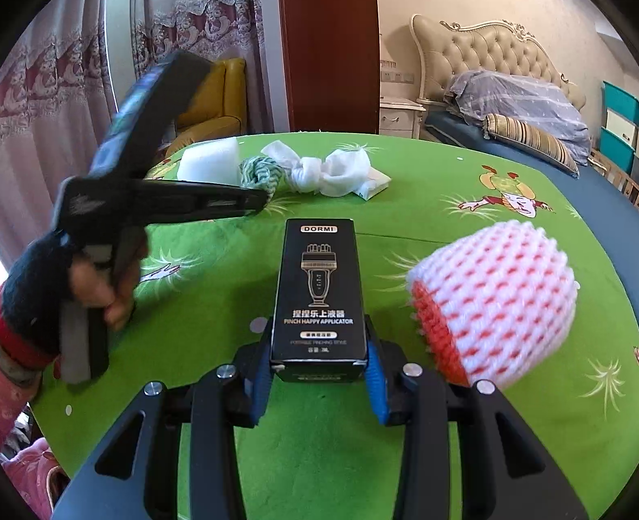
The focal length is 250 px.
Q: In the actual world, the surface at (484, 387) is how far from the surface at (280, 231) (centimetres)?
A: About 19.0 cm
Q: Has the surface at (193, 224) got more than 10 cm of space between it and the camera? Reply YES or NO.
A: YES
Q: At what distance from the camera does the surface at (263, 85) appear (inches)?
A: About 53.9 in
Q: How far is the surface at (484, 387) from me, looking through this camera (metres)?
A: About 0.062 m
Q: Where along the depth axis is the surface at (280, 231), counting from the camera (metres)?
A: About 0.216 m
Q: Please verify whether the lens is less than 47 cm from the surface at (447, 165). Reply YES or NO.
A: YES
